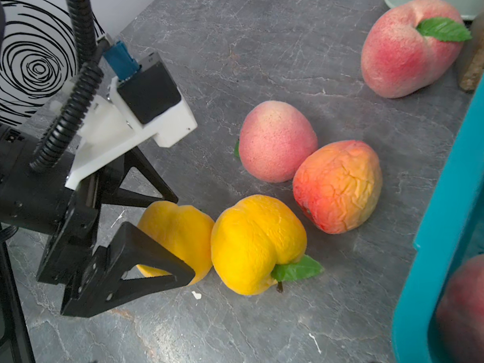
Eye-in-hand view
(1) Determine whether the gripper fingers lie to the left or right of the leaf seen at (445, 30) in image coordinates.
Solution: Left
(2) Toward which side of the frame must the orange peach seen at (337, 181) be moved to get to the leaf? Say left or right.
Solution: Right
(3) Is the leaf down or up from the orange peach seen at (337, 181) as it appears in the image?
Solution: Up
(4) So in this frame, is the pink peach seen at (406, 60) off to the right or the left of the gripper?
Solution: Right
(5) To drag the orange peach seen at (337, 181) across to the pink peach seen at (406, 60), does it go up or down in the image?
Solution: Up
